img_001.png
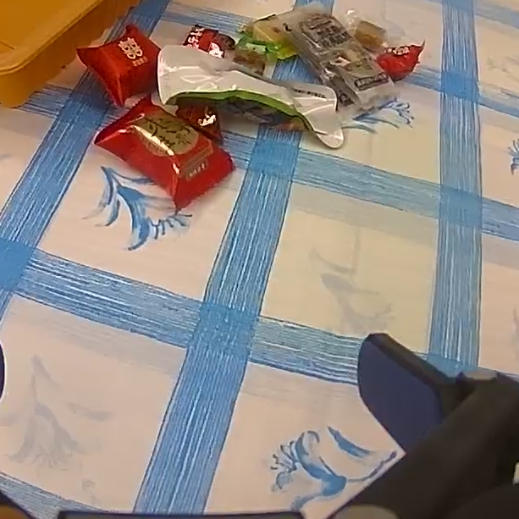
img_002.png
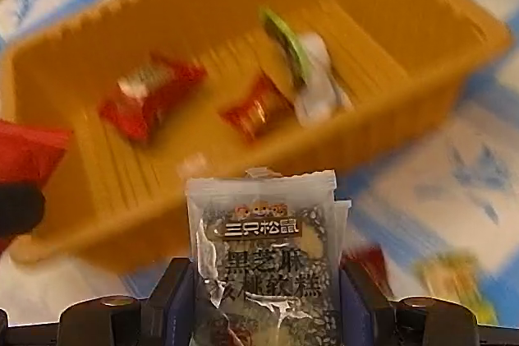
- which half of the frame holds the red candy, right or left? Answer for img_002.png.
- Left
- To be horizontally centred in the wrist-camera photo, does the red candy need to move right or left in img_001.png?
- Left
